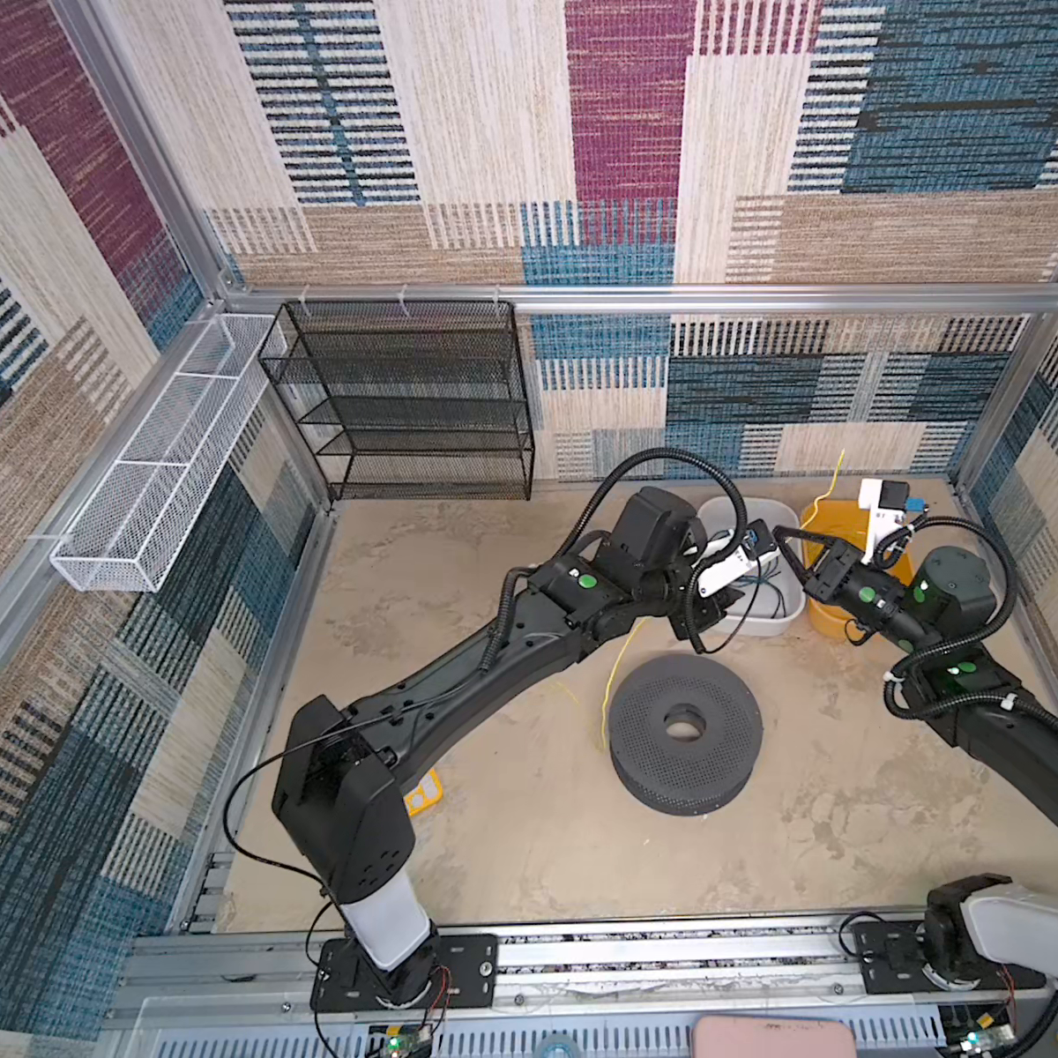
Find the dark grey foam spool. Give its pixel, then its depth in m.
(659, 772), 0.824 m
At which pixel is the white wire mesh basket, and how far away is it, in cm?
(127, 538), 70.9 cm
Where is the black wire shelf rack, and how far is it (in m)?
(391, 400), 1.123 m
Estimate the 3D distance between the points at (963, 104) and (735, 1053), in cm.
109.8
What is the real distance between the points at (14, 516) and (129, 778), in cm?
32.5
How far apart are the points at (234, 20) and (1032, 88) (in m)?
0.913
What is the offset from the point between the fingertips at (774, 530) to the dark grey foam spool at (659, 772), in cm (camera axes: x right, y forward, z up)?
-12.6, 6.4, -29.7
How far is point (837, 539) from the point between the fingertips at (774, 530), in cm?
7.7
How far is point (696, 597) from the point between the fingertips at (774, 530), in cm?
14.1
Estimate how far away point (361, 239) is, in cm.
91.0
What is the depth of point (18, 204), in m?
0.643
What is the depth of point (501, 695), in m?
0.518
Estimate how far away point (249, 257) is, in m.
0.927
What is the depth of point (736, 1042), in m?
0.687
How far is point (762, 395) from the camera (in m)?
1.151
